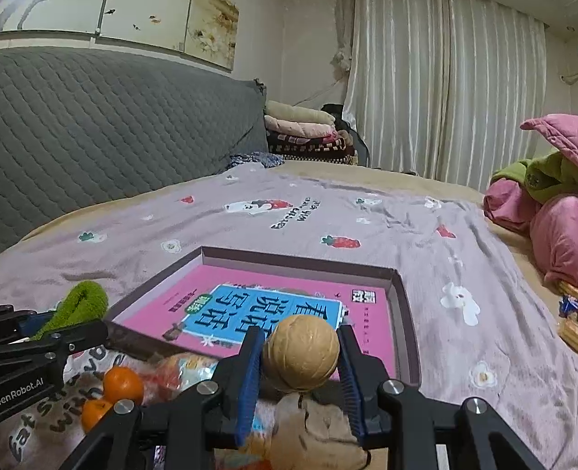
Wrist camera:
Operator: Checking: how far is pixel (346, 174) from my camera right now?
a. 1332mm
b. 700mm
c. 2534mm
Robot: a
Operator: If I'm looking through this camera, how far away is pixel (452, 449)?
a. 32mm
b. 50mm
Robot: b
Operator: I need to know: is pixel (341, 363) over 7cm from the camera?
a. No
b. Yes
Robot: b
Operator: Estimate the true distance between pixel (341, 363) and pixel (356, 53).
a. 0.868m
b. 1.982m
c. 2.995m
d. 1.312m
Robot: c
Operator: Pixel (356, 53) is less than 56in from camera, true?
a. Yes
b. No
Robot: b
